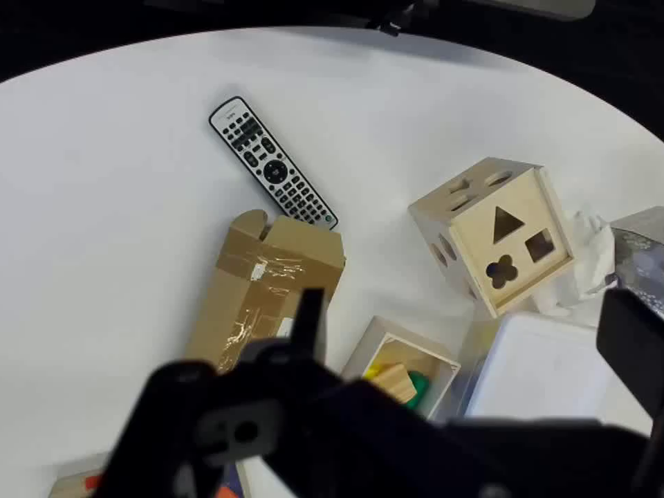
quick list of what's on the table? A remote control, a taped cardboard box, a wooden shape-sorter cube, a small wooden box with colored pieces, a white-topped container, some crumpled white material and a few partly visible items at the edges.
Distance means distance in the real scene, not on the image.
How far is point x=454, y=280 from point x=644, y=137? About 15 inches.
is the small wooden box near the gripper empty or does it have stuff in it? has stuff in it
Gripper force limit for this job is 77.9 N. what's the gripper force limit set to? The gripper force limit is 77.9 N.
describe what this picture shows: A wrist camera view looking down at a white table with a remote, a cardboard box, a wooden shape-sorter cube and other items, with the dark gripper blurred in the foreground.
